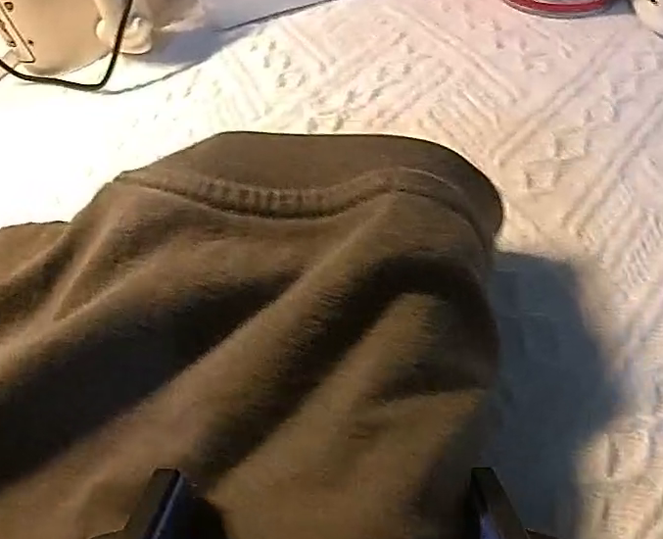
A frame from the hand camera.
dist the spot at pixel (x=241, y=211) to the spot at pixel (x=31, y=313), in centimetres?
Roughly 6.6 cm.
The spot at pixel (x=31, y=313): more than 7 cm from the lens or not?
yes
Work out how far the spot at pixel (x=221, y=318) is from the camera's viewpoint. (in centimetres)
About 12.6 cm from the camera.
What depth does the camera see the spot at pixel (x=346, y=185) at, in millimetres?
Approximately 132 mm.
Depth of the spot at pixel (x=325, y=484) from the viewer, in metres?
That's 0.099 m.
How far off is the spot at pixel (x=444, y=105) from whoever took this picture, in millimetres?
Its depth is about 196 mm.
